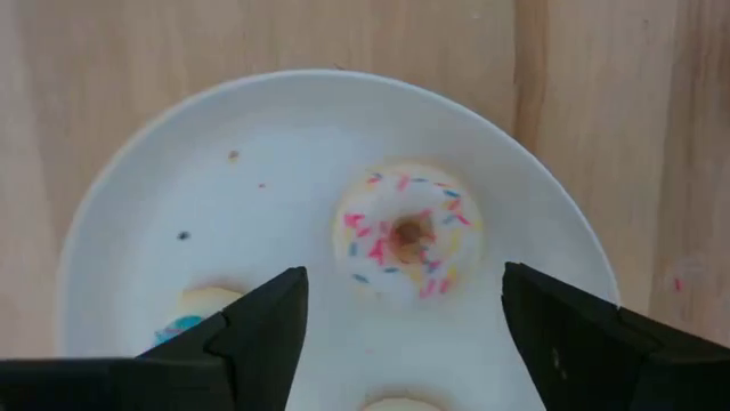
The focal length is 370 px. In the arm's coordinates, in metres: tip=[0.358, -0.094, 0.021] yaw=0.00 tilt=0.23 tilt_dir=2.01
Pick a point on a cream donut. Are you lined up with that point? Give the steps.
Cream donut: pixel (407, 238)
Spot straight below the gripper: (402, 254)
Offset right in the image: about 0.001 m
Offset up in the image: about 0.006 m
Image right, in the arm's axes = (cos(yaw), sin(yaw)) = (cos(0.00), sin(0.00)) = (1.000, 0.000)
Image up, in the arm's axes = (-sin(yaw), cos(yaw)) = (0.000, 1.000)
Move = offset right * image right + offset up * image up = 0.001 * (1.000, 0.000) + 0.006 * (0.000, 1.000) = (0.001, 0.006) m
Goal = tip + move = (0.358, -0.094) + (0.001, 0.006) = (0.359, -0.088) m
Length of the move = sqrt(0.001^2 + 0.006^2) = 0.006 m
Lined up (within 0.02 m)? 0.006 < 0.02, so yes
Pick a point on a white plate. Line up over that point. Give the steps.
White plate: pixel (285, 148)
Spot straight below the gripper: (402, 254)
Offset right in the image: about -0.041 m
Offset up in the image: about 0.037 m
Image right, in the arm's axes = (cos(yaw), sin(yaw)) = (cos(0.00), sin(0.00)) = (1.000, 0.000)
Image up, in the arm's axes = (-sin(yaw), cos(yaw)) = (0.000, 1.000)
Move = offset right * image right + offset up * image up = -0.041 * (1.000, 0.000) + 0.037 * (0.000, 1.000) = (-0.041, 0.037) m
Goal = tip + move = (0.358, -0.094) + (-0.041, 0.037) = (0.317, -0.057) m
Length of the move = sqrt((-0.041)^2 + 0.037^2) = 0.055 m
Already lined up (within 0.02 m)? 0.055 >= 0.02, so no
